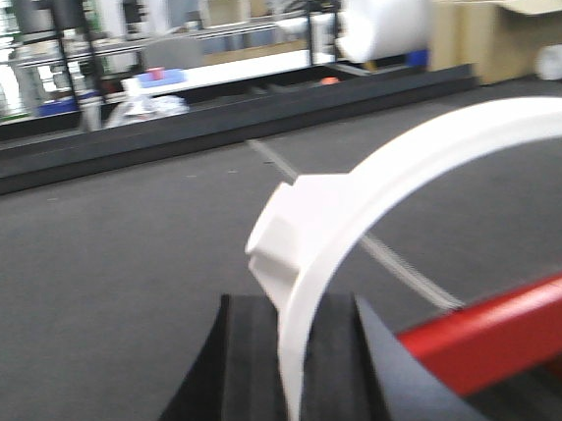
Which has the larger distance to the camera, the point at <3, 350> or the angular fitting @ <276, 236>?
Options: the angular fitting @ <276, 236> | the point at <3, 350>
the point at <3, 350>
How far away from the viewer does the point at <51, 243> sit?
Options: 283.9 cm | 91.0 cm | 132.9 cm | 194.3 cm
91.0 cm
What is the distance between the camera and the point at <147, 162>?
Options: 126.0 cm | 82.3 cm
126.0 cm
